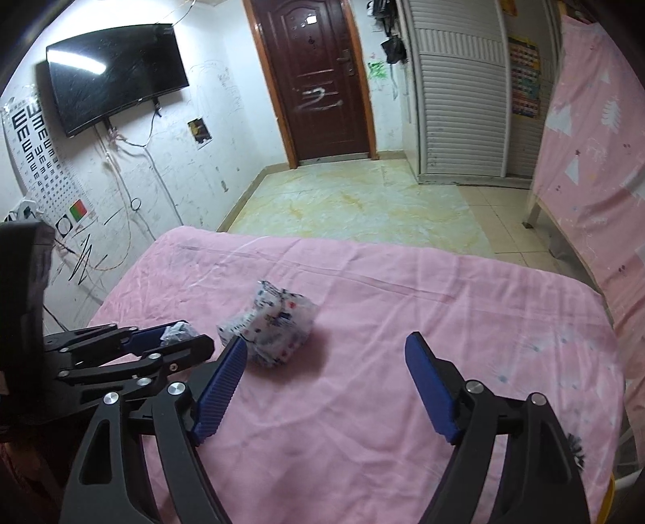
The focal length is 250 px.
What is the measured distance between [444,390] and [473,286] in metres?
0.12

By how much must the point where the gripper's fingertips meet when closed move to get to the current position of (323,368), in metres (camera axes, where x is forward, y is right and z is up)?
(0.023, -0.001, -0.024)

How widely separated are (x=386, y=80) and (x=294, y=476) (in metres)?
2.41

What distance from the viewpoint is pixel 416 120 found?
4.571 feet

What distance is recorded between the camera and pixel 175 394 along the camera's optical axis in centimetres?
6.7

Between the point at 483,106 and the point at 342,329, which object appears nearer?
the point at 342,329

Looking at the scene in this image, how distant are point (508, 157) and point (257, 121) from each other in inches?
90.29

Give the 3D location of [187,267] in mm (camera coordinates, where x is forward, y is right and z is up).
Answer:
(257, -157, 9)

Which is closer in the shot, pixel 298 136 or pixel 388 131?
pixel 388 131

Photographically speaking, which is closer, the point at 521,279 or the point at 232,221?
the point at 521,279

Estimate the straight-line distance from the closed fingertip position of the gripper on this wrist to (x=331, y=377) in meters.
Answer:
0.03

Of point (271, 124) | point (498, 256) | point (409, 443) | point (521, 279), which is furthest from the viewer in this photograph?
point (271, 124)

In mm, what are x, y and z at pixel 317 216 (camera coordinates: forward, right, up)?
(1654, -39, 401)

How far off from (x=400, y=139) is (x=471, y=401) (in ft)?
8.13

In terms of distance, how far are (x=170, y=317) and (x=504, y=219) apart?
1796 mm

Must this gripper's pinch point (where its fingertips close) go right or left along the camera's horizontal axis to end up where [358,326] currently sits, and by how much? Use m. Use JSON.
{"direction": "right", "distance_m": 0.023}

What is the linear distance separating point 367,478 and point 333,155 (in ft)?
8.36

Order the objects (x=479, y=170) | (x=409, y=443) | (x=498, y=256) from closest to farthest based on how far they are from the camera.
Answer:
(x=409, y=443) < (x=498, y=256) < (x=479, y=170)

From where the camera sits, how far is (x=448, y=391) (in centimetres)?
7.2

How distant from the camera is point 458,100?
118.6 centimetres

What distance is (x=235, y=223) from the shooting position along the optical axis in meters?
1.83

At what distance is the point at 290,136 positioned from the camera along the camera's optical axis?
2.14 metres

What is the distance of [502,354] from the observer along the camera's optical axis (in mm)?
128

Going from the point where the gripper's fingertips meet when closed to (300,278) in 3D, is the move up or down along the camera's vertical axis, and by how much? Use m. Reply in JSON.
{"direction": "up", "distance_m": 0.034}

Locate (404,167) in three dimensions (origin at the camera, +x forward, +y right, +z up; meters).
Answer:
(1.978, 0.723, 0.956)

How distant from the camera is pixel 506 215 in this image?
132.3 cm

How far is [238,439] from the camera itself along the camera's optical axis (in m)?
0.12
